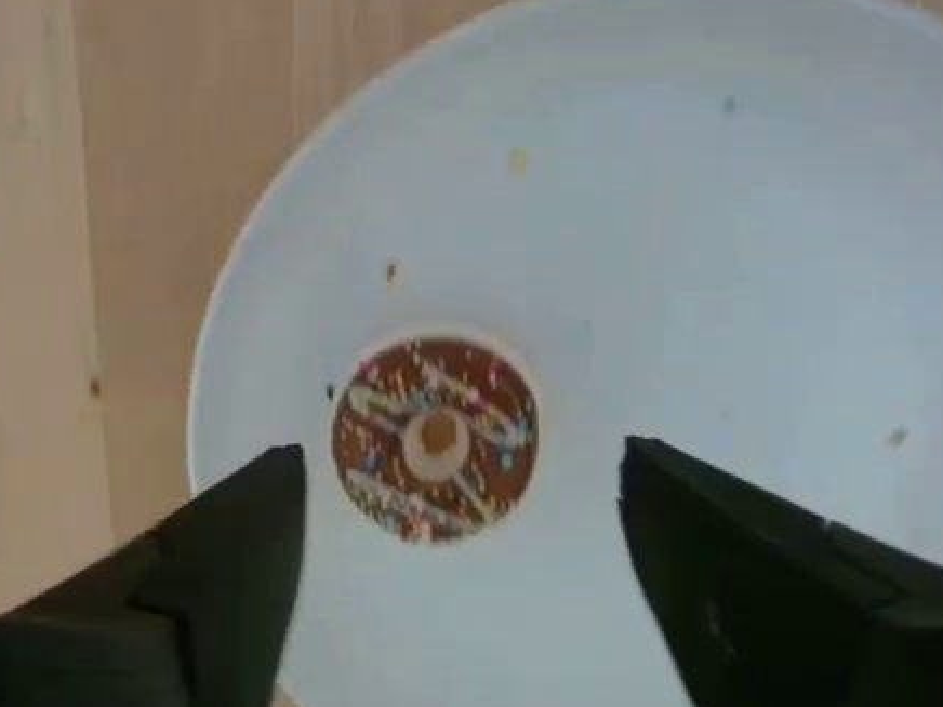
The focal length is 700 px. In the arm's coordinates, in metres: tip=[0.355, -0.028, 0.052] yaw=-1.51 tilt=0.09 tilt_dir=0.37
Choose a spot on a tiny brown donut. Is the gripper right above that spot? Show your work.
Tiny brown donut: pixel (433, 435)
Where the gripper would land: (447, 384)
Gap right in the image ~ -0.003 m
Gap up in the image ~ -0.012 m
Image right, in the arm's axes = (cos(yaw), sin(yaw)) = (cos(-1.51), sin(-1.51)) = (0.061, -0.998)
Image up, in the arm's axes = (-sin(yaw), cos(yaw)) = (0.998, 0.061)
Move = gap right * image right + gap up * image up = -0.003 * (0.061, -0.998) + (-0.012) * (0.998, 0.061) = (-0.012, 0.002) m
Goal = tip + move = (0.355, -0.028) + (-0.012, 0.002) = (0.343, -0.026) m
Length of the move = sqrt((-0.012)**2 + 0.002**2) = 0.012 m
Lined up (within 0.02 m)? 0.012 < 0.02, so yes
